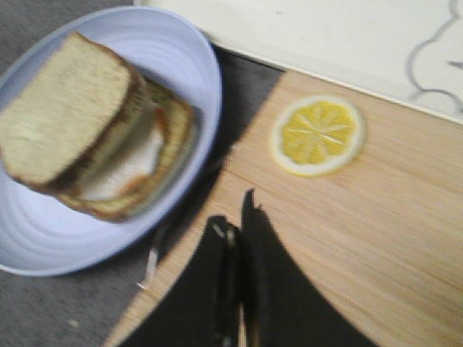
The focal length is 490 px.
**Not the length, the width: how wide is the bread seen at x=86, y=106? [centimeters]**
12.6 cm

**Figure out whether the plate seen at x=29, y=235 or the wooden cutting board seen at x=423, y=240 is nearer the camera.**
the wooden cutting board

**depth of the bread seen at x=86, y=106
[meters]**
0.323 m

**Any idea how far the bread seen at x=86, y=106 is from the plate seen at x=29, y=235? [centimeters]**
11.9 cm

